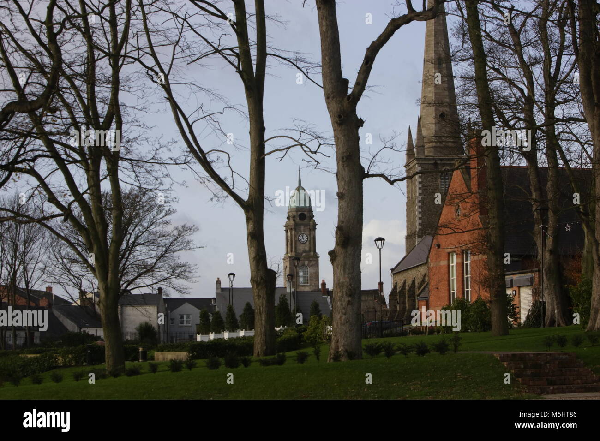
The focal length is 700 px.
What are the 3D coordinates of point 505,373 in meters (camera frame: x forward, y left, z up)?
(15.04, -4.44, -3.31)

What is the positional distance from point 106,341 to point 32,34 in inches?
343

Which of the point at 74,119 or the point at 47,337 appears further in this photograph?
the point at 47,337

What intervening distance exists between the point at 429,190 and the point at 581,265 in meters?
45.4

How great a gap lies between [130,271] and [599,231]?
3012cm

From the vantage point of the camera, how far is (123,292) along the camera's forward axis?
40531 mm

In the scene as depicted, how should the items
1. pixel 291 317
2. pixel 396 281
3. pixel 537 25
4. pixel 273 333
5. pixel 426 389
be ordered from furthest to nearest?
pixel 396 281
pixel 291 317
pixel 537 25
pixel 273 333
pixel 426 389

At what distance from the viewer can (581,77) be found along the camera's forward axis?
842 inches

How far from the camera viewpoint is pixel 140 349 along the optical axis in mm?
31500

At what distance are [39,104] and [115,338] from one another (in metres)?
8.64

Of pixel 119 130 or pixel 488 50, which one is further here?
pixel 488 50

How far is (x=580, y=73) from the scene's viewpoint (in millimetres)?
21406

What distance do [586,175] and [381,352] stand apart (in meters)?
19.4

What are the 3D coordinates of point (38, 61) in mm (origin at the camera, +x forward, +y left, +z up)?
(15164, 5696, 3458)

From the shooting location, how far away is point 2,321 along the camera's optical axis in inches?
1705

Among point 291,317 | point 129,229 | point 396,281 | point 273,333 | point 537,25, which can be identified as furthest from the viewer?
point 396,281

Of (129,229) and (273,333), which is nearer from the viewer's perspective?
(273,333)

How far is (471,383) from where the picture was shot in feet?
46.7

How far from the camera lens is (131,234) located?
43688mm

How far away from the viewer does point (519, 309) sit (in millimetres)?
38312

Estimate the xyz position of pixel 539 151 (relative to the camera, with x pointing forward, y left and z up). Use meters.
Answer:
(25.80, -8.85, 2.55)

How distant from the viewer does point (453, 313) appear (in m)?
32.8

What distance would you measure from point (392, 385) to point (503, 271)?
38.6 feet
